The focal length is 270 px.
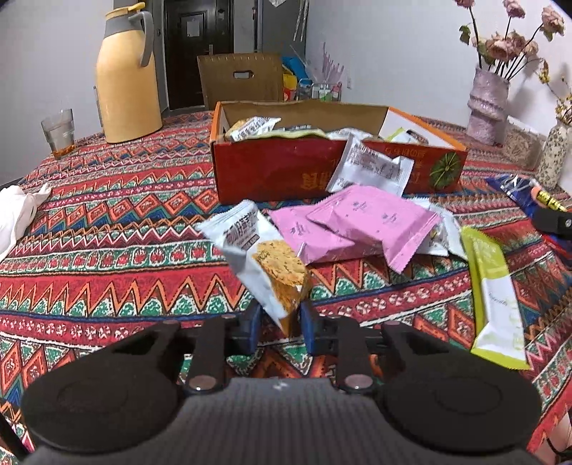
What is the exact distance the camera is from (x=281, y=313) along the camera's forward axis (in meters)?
0.138

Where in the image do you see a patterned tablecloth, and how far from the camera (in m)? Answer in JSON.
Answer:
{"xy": [107, 250], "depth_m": 0.218}

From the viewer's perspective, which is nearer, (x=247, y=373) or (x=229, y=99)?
(x=247, y=373)

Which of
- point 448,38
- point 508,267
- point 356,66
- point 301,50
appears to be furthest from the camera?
point 301,50

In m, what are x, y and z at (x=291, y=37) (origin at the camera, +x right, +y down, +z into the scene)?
(0.114, -2.273, 2.391)

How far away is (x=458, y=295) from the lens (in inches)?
7.38

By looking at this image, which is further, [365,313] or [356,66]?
[356,66]

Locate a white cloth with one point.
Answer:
(16, 215)

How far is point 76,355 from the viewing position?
13.4 cm

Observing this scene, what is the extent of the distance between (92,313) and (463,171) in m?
0.577

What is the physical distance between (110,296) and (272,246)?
14.1cm

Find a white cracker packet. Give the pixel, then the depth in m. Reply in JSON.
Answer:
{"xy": [261, 261], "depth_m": 0.140}

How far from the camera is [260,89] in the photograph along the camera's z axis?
43.09 inches

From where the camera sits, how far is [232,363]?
146 mm

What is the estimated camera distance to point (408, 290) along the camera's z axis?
0.636ft

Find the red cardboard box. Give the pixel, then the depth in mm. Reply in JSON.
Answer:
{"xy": [272, 172], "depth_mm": 262}

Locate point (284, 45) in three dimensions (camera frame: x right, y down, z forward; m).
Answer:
(0.033, -2.178, 2.437)

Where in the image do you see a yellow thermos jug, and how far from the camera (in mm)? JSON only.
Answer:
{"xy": [127, 79], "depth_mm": 405}

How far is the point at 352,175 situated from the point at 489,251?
160 mm

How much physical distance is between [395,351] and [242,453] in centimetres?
5.9

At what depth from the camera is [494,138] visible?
61.6 centimetres

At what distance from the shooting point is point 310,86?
1.927m

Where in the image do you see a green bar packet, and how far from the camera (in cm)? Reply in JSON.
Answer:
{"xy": [495, 297], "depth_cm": 15.6}
